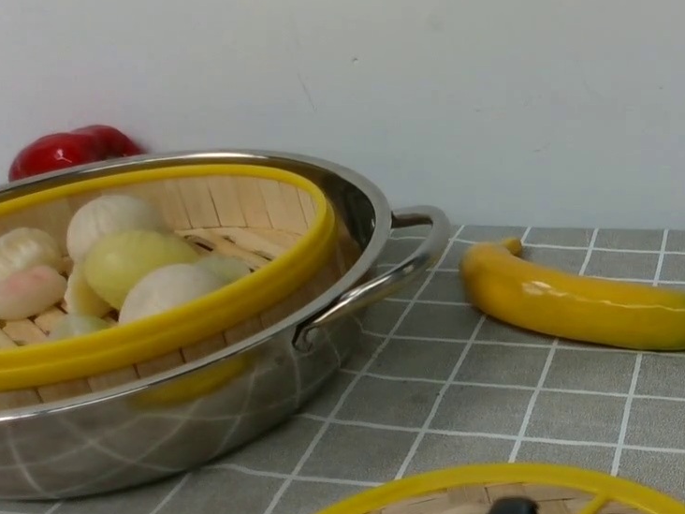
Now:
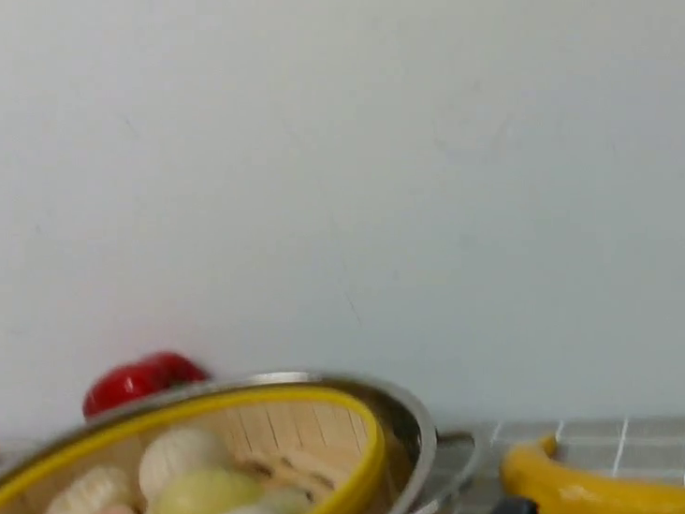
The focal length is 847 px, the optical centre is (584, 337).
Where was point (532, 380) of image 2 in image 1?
[499, 182]
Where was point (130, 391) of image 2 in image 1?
[60, 159]
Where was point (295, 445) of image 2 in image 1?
[239, 224]
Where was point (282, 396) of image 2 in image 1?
[224, 171]
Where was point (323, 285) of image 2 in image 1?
[273, 56]
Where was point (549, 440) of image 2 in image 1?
[514, 242]
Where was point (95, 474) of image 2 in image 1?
[18, 234]
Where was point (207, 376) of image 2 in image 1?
[144, 151]
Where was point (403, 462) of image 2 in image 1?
[355, 243]
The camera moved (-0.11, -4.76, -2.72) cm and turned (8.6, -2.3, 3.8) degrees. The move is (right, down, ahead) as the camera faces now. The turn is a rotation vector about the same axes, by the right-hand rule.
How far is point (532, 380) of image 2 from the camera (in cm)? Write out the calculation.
In image 1: (499, 182)
Lens distortion: small
Without the rotation = (499, 182) rotated by (-8.6, 2.3, -3.8) degrees = (529, 316)
Shift in y = 316 - 380 = -64 px
Pixels from centre = 316 - 337 = -21 px
Depth = (focal length * move down - pixels from centre * move ahead) / shift = (847 * (-4.76) - (-21) * (-2.72)) / (-64) = (-4031.72 - 57.12) / (-64) = -4088.84 / (-64) = 63.9 cm
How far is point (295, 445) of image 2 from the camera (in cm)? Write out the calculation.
In image 1: (239, 224)
Lens distortion: small
Without the rotation = (239, 224) rotated by (-8.6, 2.3, -3.8) degrees = (278, 374)
Shift in y = 374 - 445 = -71 px
Pixels from centre = 374 - 337 = 37 px
Depth = (focal length * move down - pixels from centre * move ahead) / shift = (847 * (-4.76) - 37 * (-2.72)) / (-71) = (-4031.72 - (-100.64)) / (-71) = -3931.08 / (-71) = 55.4 cm
